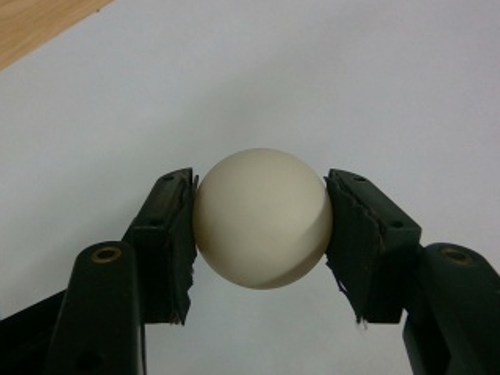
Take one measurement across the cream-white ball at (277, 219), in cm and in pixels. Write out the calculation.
True size ≈ 3.8 cm
Endpoints: (193, 219), (332, 219)
Size in the image = 332 - 193 = 139 px
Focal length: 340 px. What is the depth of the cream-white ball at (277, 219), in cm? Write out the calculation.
Depth = focal length * true size / size in the image = 340 * 3.8 / 139 = 9.3 cm
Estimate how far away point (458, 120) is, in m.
0.249
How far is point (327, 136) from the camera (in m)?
0.244
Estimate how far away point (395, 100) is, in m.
0.253
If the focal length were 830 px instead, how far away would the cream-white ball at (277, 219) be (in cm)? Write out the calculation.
Depth = focal length * true size / size in the image = 830 * 3.8 / 139 = 22.7 cm
